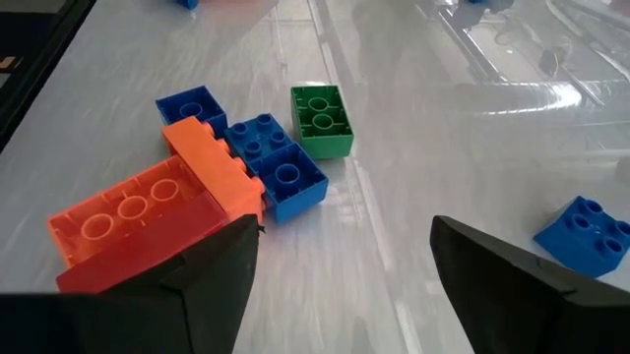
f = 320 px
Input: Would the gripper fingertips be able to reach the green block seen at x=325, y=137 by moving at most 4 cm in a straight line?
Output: no
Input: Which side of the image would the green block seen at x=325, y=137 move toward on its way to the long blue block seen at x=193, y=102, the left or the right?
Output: left
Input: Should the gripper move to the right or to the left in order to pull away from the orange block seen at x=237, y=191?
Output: right
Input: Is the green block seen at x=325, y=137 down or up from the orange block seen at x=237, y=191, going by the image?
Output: up
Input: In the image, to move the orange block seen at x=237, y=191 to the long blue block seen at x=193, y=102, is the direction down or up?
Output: up
